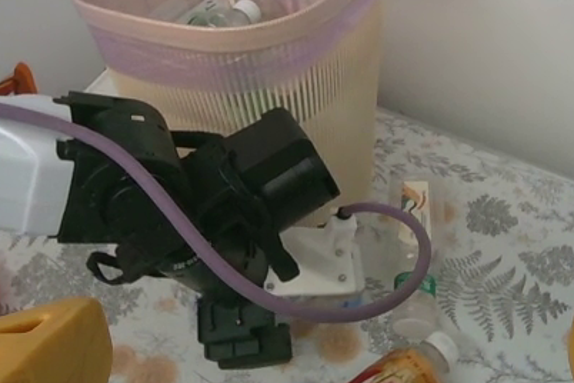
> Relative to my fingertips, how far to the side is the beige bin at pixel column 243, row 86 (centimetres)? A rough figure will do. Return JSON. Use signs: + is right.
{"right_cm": -7}
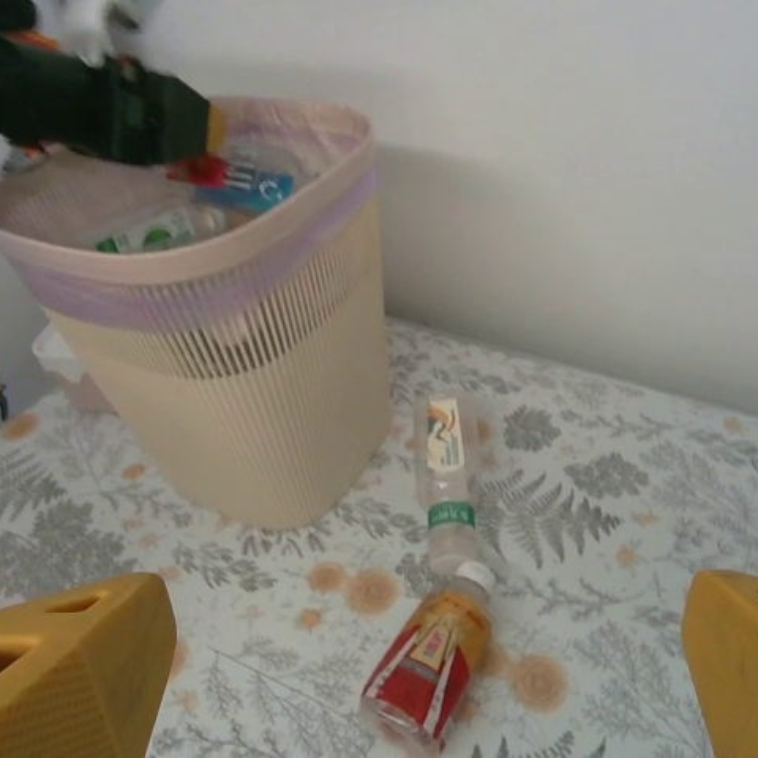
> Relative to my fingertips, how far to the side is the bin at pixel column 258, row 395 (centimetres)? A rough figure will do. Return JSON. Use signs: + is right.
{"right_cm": -12}
